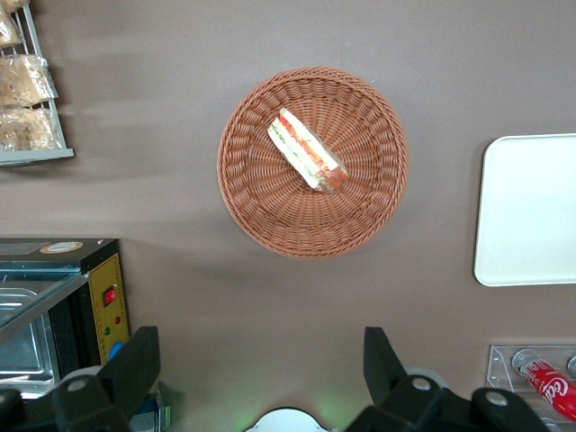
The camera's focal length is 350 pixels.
<question>moving the sandwich right: does that increase its distance from the gripper? Yes or no?</question>
<answer>Yes.</answer>
<question>Along the horizontal axis, is the gripper to the left of the basket located at (253, 207)? Yes or no?</question>
<answer>No.</answer>
<question>which way vertically in the image should the gripper go to move toward the sandwich, down or up?</question>
<answer>Up.</answer>
